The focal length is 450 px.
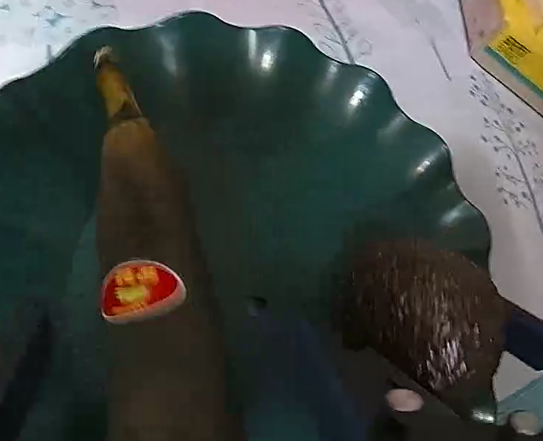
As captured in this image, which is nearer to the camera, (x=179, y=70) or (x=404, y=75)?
(x=179, y=70)

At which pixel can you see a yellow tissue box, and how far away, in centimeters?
(533, 44), 29.1 centimeters

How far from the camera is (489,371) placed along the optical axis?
142mm

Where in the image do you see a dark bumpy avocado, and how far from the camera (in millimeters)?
(423, 308), 148 millimeters

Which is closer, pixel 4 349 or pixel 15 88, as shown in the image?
pixel 4 349

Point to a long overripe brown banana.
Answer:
(160,344)

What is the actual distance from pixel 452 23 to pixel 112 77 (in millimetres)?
303

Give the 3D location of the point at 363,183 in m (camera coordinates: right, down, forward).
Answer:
(0.043, -0.017, 0.209)

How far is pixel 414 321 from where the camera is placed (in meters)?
0.15

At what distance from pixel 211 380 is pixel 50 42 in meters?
0.17

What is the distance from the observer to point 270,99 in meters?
0.20

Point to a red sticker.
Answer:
(141, 289)

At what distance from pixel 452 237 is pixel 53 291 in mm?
178

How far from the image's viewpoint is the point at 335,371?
93mm

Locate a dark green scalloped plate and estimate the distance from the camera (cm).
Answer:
(314, 110), 20.5 cm

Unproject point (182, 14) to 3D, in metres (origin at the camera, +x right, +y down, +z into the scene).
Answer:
(-0.035, -0.088, 0.175)

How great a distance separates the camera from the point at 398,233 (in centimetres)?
20.7

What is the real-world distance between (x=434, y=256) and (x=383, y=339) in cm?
3.6

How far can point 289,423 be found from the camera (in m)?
0.16

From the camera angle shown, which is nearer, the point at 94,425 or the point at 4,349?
the point at 4,349

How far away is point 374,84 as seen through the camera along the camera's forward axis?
21.2 centimetres

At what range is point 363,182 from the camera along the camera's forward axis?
20.9cm
